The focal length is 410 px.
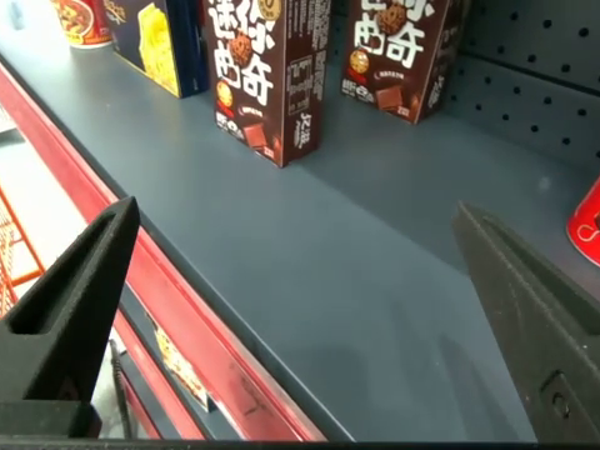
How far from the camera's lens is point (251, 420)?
22.5cm

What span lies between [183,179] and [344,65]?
0.21 m

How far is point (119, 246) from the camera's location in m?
0.10

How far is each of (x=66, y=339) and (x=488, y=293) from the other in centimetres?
9.7

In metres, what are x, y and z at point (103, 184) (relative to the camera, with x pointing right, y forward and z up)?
(-0.154, 0.310, 0.032)

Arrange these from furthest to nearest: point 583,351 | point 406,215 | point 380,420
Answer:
point 406,215 → point 380,420 → point 583,351

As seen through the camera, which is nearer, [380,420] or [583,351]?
[583,351]

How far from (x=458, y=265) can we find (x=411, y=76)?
0.20 meters

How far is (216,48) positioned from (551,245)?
285 mm

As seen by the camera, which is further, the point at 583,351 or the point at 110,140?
the point at 110,140

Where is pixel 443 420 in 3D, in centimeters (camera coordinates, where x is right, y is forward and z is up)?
(6.8, 20.0, -9.3)

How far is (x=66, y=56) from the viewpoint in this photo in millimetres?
483

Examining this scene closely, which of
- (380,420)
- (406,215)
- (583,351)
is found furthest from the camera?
(406,215)

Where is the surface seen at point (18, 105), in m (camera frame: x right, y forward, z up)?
(-0.308, 0.424, 0.131)

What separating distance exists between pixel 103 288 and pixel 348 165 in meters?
0.27

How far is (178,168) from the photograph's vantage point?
33.4 cm

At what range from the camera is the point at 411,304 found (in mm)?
249

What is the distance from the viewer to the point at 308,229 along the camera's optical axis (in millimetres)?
290

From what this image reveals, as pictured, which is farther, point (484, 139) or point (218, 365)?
point (484, 139)

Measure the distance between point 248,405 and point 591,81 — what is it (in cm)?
34.6

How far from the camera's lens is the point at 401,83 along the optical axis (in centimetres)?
38.9

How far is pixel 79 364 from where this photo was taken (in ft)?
0.27

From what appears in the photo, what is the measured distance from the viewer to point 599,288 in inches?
10.32
